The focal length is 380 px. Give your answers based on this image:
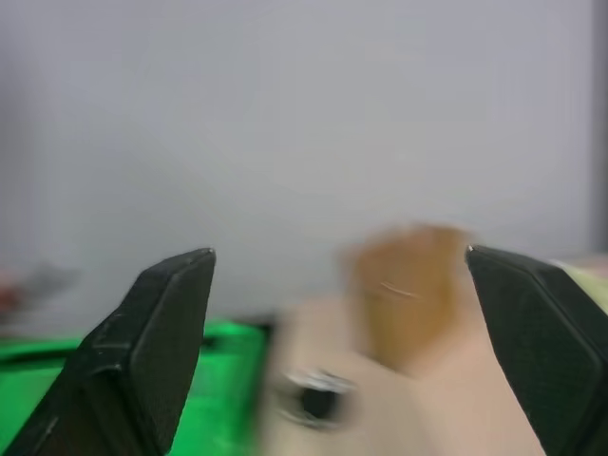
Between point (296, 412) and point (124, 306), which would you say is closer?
point (124, 306)

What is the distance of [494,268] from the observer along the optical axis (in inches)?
3.43

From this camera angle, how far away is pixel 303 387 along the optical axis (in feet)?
1.252

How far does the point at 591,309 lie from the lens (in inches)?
2.54

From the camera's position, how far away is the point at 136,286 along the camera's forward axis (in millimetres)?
73

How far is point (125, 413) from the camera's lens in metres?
0.060

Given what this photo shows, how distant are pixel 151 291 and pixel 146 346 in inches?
0.47

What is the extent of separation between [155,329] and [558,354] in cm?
7.1

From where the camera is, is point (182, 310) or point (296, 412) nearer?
point (182, 310)

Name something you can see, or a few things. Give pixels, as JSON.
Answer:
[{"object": "brown cardboard box", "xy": [408, 286]}]

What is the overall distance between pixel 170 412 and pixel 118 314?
0.074 feet

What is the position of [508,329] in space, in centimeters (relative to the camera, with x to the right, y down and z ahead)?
(4.5, 2.2, 8.1)

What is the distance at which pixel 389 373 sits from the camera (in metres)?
0.424

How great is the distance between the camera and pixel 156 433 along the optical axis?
66 mm

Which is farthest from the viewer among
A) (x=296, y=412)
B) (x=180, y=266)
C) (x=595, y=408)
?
(x=296, y=412)

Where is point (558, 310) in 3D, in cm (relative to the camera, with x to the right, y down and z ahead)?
(4.5, 1.4, 6.5)

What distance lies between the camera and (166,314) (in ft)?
0.226

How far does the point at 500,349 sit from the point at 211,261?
0.238 feet
